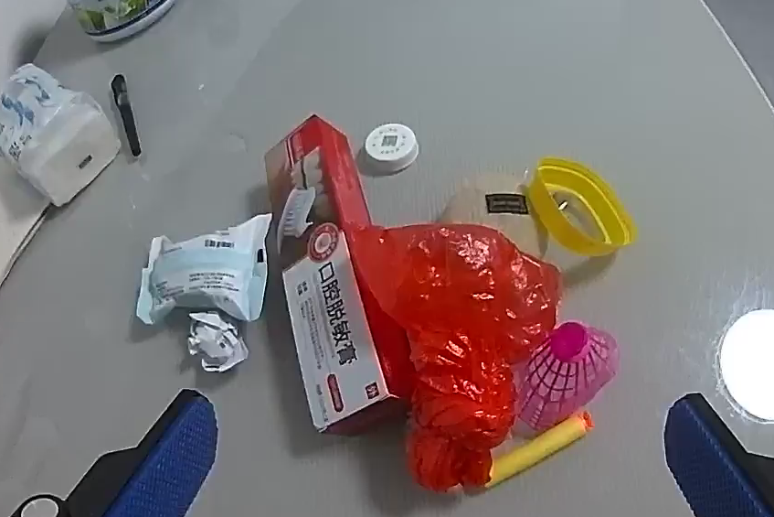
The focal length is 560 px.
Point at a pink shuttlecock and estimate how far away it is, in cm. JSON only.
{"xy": [565, 363], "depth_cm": 26.7}
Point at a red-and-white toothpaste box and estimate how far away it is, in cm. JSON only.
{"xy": [327, 267], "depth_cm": 31.9}
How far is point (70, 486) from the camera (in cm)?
29.9
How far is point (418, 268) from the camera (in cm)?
25.4
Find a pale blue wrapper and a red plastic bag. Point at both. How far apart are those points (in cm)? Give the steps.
Pale blue wrapper: at (204, 279), depth: about 33.1 cm
Red plastic bag: at (468, 331), depth: about 25.9 cm
Difference across the image: about 16.3 cm
Depth difference = 33.1 - 25.9 = 7.2 cm
Straight-line distance = sqrt(difference across the image^2 + depth difference^2) = sqrt(16.3^2 + 7.2^2) = 17.8 cm
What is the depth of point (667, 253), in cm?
35.8
